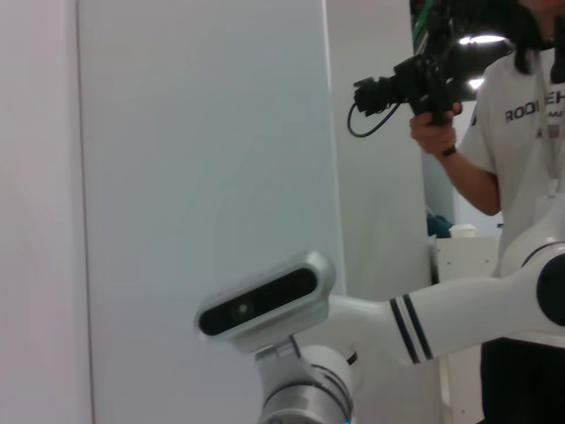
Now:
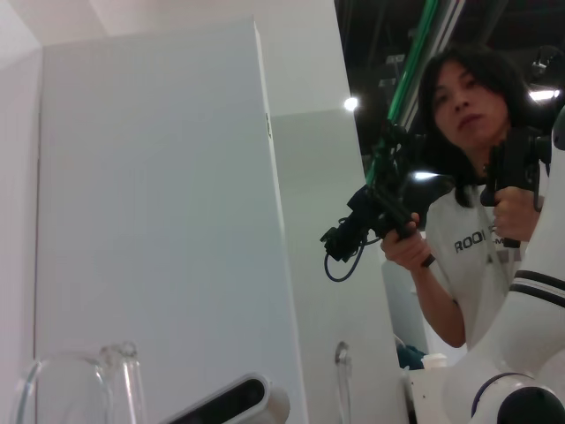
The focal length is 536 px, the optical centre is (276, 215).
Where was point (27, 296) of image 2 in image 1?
[73, 154]
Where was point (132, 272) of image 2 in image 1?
[175, 134]
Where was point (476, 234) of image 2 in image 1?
[529, 104]
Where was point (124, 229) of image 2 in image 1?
[164, 89]
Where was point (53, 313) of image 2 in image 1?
[99, 171]
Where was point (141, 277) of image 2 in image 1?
[184, 140]
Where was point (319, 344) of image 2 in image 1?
[349, 212]
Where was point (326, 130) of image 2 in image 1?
out of view
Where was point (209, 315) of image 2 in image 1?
[251, 180]
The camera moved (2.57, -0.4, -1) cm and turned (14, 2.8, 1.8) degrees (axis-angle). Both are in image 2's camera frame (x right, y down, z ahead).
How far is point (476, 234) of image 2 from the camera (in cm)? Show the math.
Same point in image 1: (529, 104)
Lens distortion: small
Without the rotation = (529, 104) rotated by (-14, -2.8, -1.8) degrees = (491, 230)
Shift in x = 491 - 476 = 15 px
Pixels from centre = 491 - 276 = 215 px
Depth = (focal length * move right - pixels from centre * move ahead) / shift = (536 * 2.57 - 215 * (-1)) / 15 = (1377.52 - (-215)) / 15 = 1592.52 / 15 = 106.2 cm
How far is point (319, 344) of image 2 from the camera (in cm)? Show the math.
Same point in image 1: (349, 212)
Lens distortion: small
Without the rotation = (349, 212) rotated by (-14, -2.8, -1.8) degrees = (326, 343)
Shift in x = 326 - 319 = 7 px, too small to triangulate
Estimated depth ~ 179.7 cm
